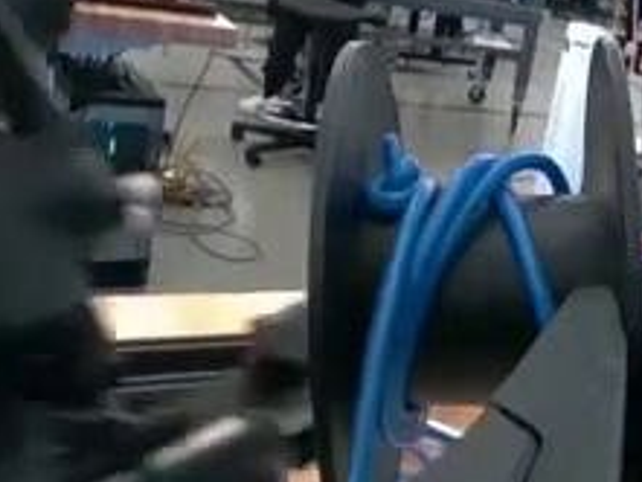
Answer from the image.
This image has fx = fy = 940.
From this vantage point, how far off is the surface at <172, 172>?
=> 3439 millimeters
From this vantage point, how far off is the surface at <152, 335>?
=> 735 millimeters
From this vantage point, how far off is the surface at <97, 419>?
=> 211 millimeters
From this vantage point, how far off is the surface at <85, 332>?
=> 198 millimeters
